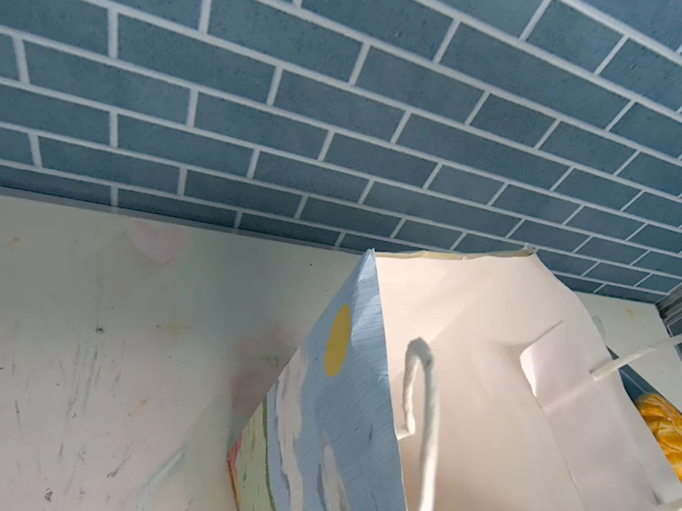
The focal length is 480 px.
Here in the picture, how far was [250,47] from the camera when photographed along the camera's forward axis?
42.4 centimetres

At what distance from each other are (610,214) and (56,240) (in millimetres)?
650

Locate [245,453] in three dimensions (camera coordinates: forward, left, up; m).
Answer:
(0.316, 0.066, -0.128)

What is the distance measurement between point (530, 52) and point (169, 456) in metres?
0.45

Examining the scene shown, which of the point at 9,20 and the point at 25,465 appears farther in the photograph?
the point at 9,20

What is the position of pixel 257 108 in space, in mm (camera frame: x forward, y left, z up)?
(462, 73, 115)

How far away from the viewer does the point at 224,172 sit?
0.51 metres

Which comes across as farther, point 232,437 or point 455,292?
point 232,437

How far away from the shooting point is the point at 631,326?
0.76 meters

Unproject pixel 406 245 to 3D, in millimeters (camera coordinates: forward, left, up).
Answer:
(632, -85, 6)

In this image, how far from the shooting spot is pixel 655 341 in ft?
2.48

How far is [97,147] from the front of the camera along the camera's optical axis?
0.47m

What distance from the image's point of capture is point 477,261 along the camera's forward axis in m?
0.24

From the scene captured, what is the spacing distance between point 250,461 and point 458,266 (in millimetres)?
182

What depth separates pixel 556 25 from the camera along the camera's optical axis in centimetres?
44.2

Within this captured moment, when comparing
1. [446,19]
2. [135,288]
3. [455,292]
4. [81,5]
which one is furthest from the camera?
[135,288]

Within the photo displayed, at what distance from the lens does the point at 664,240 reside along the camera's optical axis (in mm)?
710

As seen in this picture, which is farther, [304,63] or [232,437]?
[304,63]

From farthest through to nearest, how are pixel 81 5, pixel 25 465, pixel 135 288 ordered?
1. pixel 135 288
2. pixel 81 5
3. pixel 25 465

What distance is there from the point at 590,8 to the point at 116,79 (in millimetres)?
392

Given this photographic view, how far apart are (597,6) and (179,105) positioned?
1.181 feet

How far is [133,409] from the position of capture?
1.297 feet

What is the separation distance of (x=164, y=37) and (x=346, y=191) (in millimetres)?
215
